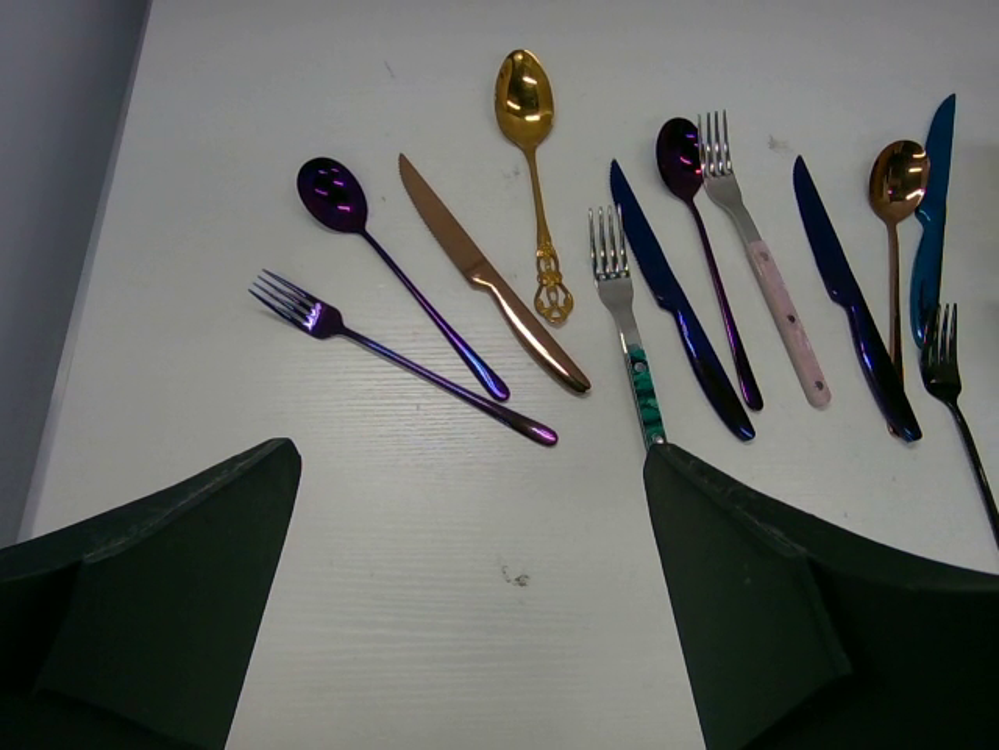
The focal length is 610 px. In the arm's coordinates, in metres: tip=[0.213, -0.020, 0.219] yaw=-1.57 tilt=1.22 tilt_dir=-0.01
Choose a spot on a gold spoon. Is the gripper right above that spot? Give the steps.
Gold spoon: at (525, 105)
Where the gripper would land: (479, 536)
Gap right in the image ≈ 0.029 m
Gap up in the image ≈ 0.290 m
Image right, in the arm's axes = (cos(yaw), sin(yaw)) = (cos(-1.57), sin(-1.57)) = (0.001, -1.000)
Image up, in the arm's axes = (-sin(yaw), cos(yaw)) = (1.000, 0.001)
Move = gap right * image right + gap up * image up = 0.029 * (0.001, -1.000) + 0.290 * (1.000, 0.001) = (0.290, -0.029) m
Target = tip + move = (0.213, -0.020) + (0.290, -0.029) = (0.503, -0.049) m
Distance to move = sqrt(0.290^2 + (-0.029)^2) = 0.291 m
Lined up (within 0.02 m)? 0.291 >= 0.02, so no
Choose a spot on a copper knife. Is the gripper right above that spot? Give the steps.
Copper knife: at (462, 250)
Where the gripper would land: (479, 536)
Gap right in the image ≈ -0.013 m
Gap up in the image ≈ 0.186 m
Image right, in the arm's axes = (cos(yaw), sin(yaw)) = (cos(-1.57), sin(-1.57)) = (0.001, -1.000)
Image up, in the arm's axes = (-sin(yaw), cos(yaw)) = (1.000, 0.001)
Move = gap right * image right + gap up * image up = -0.013 * (0.001, -1.000) + 0.186 * (1.000, 0.001) = (0.186, 0.013) m
Target = tip + move = (0.213, -0.020) + (0.186, 0.013) = (0.399, -0.007) m
Distance to move = sqrt(0.186^2 + 0.013^2) = 0.186 m
Lined up (within 0.02 m)? 0.186 >= 0.02, so no
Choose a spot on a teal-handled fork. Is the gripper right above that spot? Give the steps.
Teal-handled fork: at (612, 277)
Where the gripper would land: (479, 536)
Gap right in the image ≈ 0.086 m
Gap up in the image ≈ 0.167 m
Image right, in the arm's axes = (cos(yaw), sin(yaw)) = (cos(-1.57), sin(-1.57)) = (0.001, -1.000)
Image up, in the arm's axes = (-sin(yaw), cos(yaw)) = (1.000, 0.001)
Move = gap right * image right + gap up * image up = 0.086 * (0.001, -1.000) + 0.167 * (1.000, 0.001) = (0.167, -0.086) m
Target = tip + move = (0.213, -0.020) + (0.167, -0.086) = (0.380, -0.106) m
Distance to move = sqrt(0.167^2 + (-0.086)^2) = 0.188 m
Lined up (within 0.02 m)? 0.188 >= 0.02, so no
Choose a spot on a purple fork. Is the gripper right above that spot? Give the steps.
Purple fork: at (314, 316)
Where the gripper would land: (479, 536)
Gap right in the image ≈ -0.106 m
Gap up in the image ≈ 0.136 m
Image right, in the arm's axes = (cos(yaw), sin(yaw)) = (cos(-1.57), sin(-1.57)) = (0.001, -1.000)
Image up, in the arm's axes = (-sin(yaw), cos(yaw)) = (1.000, 0.001)
Move = gap right * image right + gap up * image up = -0.106 * (0.001, -1.000) + 0.136 * (1.000, 0.001) = (0.136, 0.106) m
Target = tip + move = (0.213, -0.020) + (0.136, 0.106) = (0.349, 0.086) m
Distance to move = sqrt(0.136^2 + 0.106^2) = 0.172 m
Lined up (within 0.02 m)? 0.172 >= 0.02, so no
